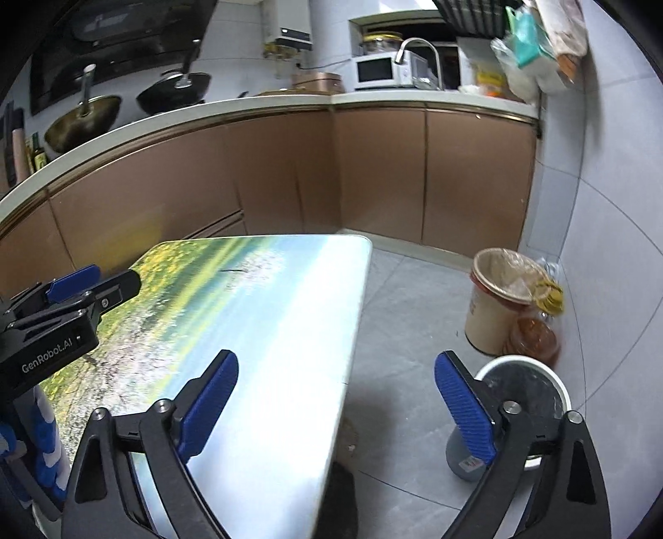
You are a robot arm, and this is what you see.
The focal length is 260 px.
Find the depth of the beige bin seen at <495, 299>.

It's 61.9cm away.

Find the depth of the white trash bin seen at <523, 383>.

It's 43.2cm away.

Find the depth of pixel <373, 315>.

It's 96.5cm away.

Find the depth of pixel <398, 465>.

It's 51.0cm away.

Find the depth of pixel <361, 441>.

It's 57.9cm away.

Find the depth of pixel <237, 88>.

It's 108.7cm away.

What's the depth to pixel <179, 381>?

It's roughly 24.2cm from the lens.

